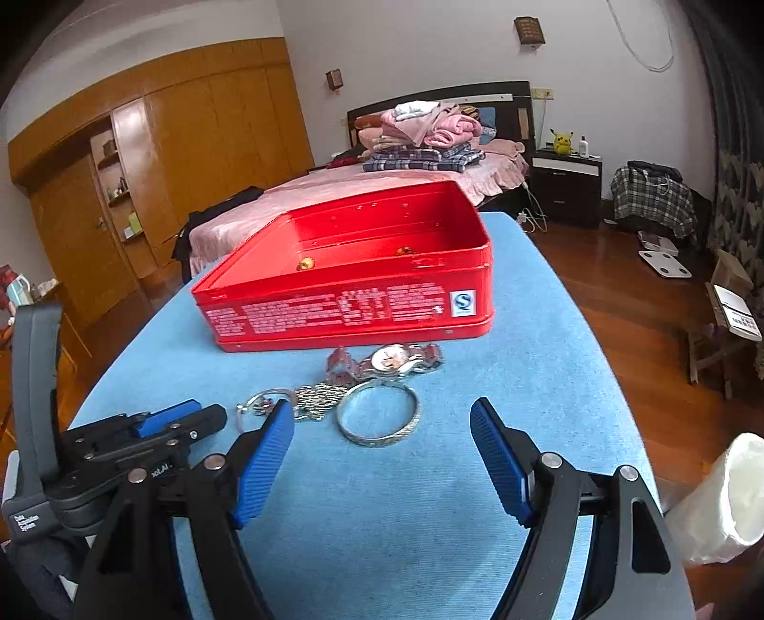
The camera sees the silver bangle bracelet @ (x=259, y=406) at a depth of 19.0 centimeters.
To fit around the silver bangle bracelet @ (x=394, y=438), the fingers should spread 5.0 centimeters.
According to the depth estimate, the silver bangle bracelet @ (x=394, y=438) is 15.0 centimeters from the camera.
